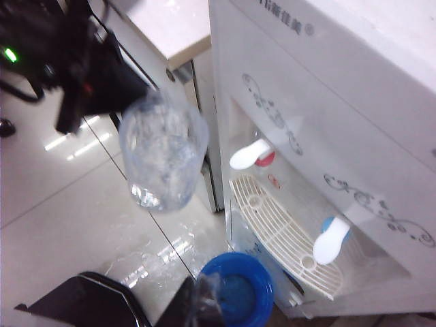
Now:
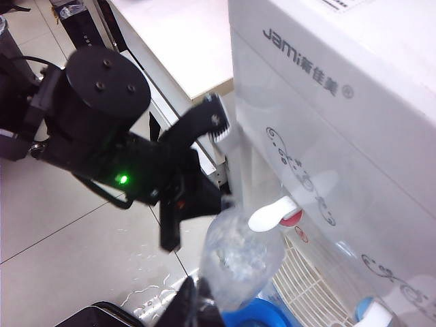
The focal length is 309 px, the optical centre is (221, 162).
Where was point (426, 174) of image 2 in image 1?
[367, 90]
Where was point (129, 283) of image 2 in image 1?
[111, 251]
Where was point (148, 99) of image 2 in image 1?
moved
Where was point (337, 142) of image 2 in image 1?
[302, 76]
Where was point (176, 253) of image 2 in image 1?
[155, 219]
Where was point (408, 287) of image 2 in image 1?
[360, 193]
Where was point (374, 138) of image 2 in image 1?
[330, 67]
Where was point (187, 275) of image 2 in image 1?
[168, 240]
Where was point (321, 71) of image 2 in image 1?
[288, 14]
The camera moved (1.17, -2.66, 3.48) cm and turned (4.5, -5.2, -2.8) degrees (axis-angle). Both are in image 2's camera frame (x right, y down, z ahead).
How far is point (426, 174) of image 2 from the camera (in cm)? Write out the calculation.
Same point in image 1: (367, 90)
Lens distortion: small
With the camera's turn undone = (367, 90) rotated by (-4.5, 5.2, 2.8) degrees = (403, 120)
Shift in y = 120 - 174 = -54 px
Pixels from centre = 120 - 162 = -42 px
Depth = (focal length × move down - pixels from centre × move ahead) / shift = (309 × (-2.66) - (-42) × 3.48) / (-54) = (-821.94 - (-146.16)) / (-54) = -675.78 / (-54) = 12.5 cm
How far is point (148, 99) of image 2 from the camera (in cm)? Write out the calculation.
Same point in image 1: it moved, so can't triangulate
Estimated depth ≈ 24.1 cm
